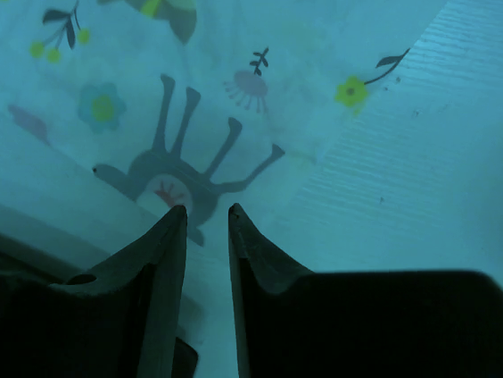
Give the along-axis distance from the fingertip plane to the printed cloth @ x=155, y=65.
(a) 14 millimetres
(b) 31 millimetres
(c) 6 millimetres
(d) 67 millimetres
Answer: (d) 67 millimetres
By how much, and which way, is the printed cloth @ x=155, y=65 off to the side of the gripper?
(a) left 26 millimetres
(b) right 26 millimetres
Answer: (a) left 26 millimetres
